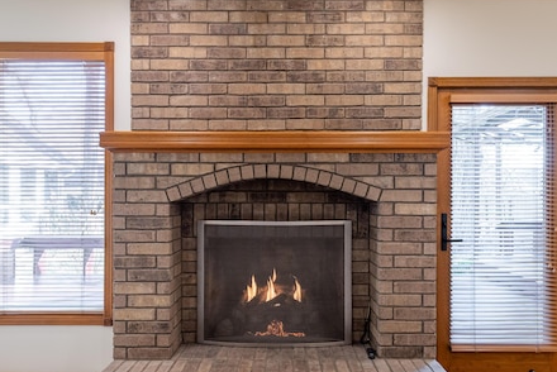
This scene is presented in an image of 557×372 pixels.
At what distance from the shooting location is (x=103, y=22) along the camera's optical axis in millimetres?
3192

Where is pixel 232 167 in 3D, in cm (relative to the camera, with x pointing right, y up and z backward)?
(-27, 11, -286)

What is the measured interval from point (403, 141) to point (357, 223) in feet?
1.99

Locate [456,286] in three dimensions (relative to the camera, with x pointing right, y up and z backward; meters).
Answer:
(1.15, -0.65, -3.13)

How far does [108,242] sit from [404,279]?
1.89 meters

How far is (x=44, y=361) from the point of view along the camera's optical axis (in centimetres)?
320

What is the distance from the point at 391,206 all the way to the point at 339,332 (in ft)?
2.81

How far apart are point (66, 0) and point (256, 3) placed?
124cm

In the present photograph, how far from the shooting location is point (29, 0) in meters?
3.23

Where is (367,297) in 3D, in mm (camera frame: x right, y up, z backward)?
(563, -706, -3059)

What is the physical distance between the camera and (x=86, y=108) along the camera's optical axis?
10.6 ft

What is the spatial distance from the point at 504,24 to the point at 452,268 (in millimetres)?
1606

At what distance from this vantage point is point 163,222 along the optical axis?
9.36 feet

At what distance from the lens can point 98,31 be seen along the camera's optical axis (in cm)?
319

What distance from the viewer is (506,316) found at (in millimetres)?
3112

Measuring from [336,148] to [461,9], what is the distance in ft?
4.23

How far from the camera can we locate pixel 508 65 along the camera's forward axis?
10.2 feet

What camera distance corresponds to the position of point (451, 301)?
3121 millimetres
